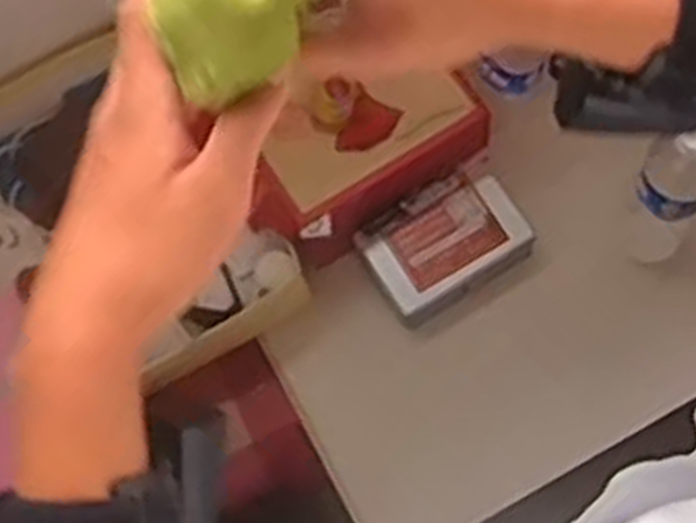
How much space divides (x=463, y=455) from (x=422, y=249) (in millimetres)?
198

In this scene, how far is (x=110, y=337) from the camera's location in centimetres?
42.3

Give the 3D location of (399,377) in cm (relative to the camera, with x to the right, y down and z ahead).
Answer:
(4.9, 10.9, 108.7)

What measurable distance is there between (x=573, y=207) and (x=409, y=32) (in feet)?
2.23

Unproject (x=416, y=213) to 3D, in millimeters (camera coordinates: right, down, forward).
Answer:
(65, -45, 1088)

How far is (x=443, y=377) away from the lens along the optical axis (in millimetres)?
1089

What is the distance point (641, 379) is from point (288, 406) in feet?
1.11

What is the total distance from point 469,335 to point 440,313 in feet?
0.12

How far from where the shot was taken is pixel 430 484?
42.02 inches

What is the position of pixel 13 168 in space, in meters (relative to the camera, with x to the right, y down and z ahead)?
(-0.325, -0.091, 1.151)

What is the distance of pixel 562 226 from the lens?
3.603ft

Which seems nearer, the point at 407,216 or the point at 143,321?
the point at 143,321

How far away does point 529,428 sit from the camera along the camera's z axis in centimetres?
108.1

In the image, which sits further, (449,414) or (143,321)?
(449,414)

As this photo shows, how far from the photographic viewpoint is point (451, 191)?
3.579 ft

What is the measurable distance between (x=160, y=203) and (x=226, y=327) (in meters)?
0.64

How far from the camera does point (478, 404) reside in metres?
1.09

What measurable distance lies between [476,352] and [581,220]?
0.535 ft

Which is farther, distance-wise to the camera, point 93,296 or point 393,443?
point 393,443

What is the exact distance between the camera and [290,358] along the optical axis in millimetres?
1087

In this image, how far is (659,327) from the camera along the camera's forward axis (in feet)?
3.55
